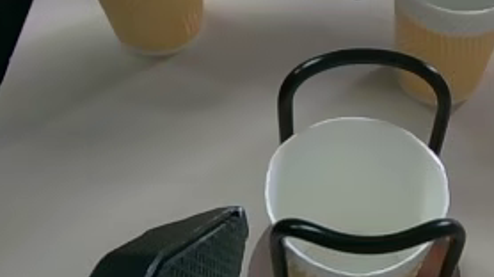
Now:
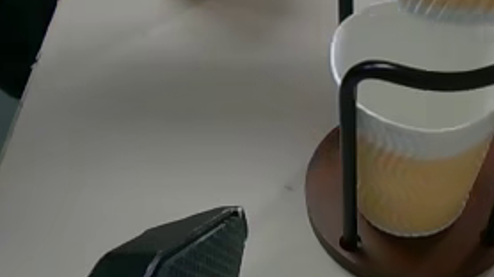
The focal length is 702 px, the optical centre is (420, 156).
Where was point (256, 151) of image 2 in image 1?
hidden
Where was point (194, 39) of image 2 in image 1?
[147, 107]
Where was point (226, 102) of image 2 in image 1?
[176, 177]
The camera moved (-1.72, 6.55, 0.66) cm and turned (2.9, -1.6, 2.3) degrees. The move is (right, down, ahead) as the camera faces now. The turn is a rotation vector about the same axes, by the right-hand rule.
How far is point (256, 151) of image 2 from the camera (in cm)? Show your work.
In image 1: hidden, so can't triangulate
Depth ≈ 36.0 cm
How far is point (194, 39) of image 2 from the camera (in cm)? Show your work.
In image 1: (147, 107)
Lens distortion: small
With the camera's turn undone = (147, 107) rotated by (-2.9, 1.6, -2.3) degrees = (169, 153)
Parallax in y = 153 − 39 = 114 px
Pixels from centre = 153 − 156 = -3 px
Depth = (focal length × move down − pixels from centre × move ahead) ÷ parallax = (702 × 6.55 − (-3) × 0.66) ÷ 114 = (4598.1 − (-1.98)) ÷ 114 = 4600.08 ÷ 114 = 40.4 cm
